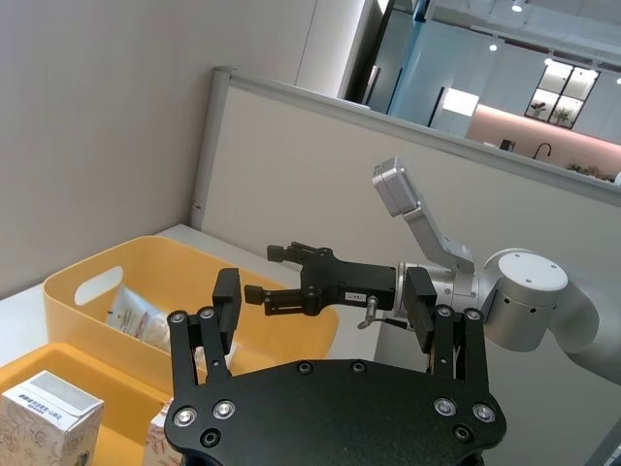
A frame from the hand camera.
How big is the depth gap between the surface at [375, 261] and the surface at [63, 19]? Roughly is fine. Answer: ~0.32m
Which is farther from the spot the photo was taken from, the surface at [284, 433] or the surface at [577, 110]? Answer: the surface at [577, 110]
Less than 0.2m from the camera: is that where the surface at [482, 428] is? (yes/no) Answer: yes
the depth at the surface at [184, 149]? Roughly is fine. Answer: ~0.76m
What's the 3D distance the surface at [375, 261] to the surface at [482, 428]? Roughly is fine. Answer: ~0.64m
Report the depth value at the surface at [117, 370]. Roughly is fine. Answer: ~0.37m
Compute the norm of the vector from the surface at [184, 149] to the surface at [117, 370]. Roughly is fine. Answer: ~0.49m
